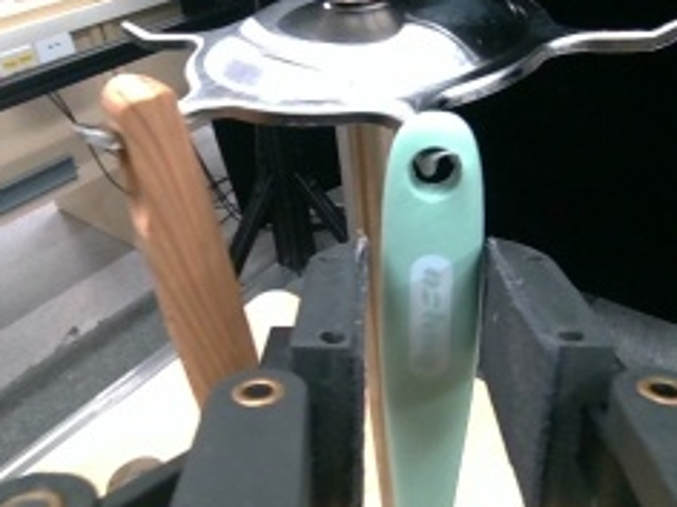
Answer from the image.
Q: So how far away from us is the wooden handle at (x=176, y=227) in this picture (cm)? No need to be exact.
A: 13
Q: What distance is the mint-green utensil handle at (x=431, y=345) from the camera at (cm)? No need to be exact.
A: 12
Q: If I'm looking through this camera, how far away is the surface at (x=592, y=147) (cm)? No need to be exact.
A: 113
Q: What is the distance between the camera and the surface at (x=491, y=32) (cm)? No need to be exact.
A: 13
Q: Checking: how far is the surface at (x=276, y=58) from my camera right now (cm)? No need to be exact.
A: 14
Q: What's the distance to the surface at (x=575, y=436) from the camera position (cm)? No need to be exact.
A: 8
